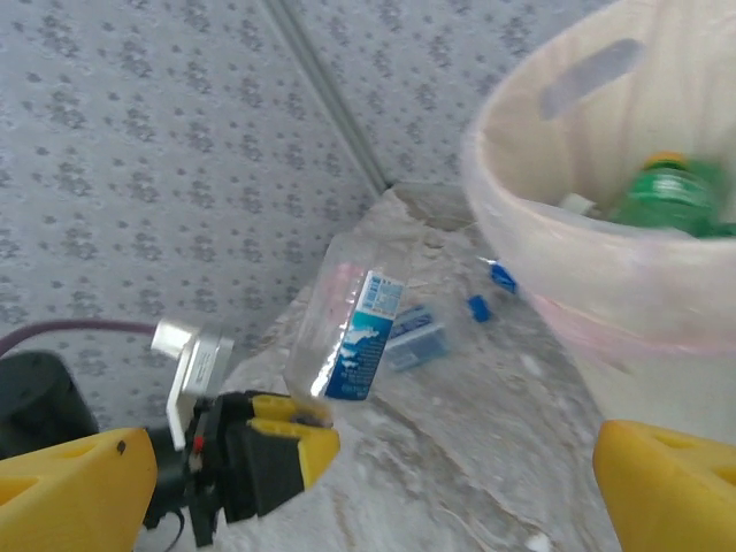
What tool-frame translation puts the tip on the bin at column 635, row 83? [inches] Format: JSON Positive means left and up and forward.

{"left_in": -8.3, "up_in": 2.4, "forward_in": 12.3}

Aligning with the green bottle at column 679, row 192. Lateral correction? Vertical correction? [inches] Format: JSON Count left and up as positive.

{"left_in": -7.1, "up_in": 0.2}

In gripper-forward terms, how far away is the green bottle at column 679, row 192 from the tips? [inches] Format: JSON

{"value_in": 7.4}

